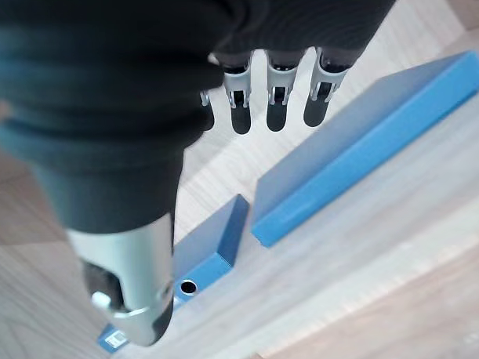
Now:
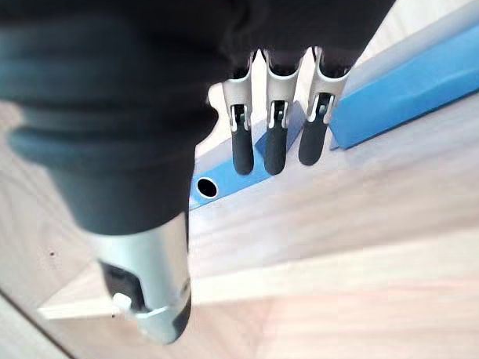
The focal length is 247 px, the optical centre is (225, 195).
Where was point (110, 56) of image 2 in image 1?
on the gripper
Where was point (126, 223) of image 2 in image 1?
on the gripper
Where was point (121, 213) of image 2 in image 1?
on the gripper
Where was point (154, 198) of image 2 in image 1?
on the gripper
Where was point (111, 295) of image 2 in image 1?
on the gripper
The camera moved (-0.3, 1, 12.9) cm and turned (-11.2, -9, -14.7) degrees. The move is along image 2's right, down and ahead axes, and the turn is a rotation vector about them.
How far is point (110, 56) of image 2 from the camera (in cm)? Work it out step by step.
In image 1: it moves with the camera, so can't triangulate
Depth by eye ≈ 4.1 cm
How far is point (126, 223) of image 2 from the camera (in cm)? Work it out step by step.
In image 1: it moves with the camera, so can't triangulate
Depth by eye ≈ 6.5 cm
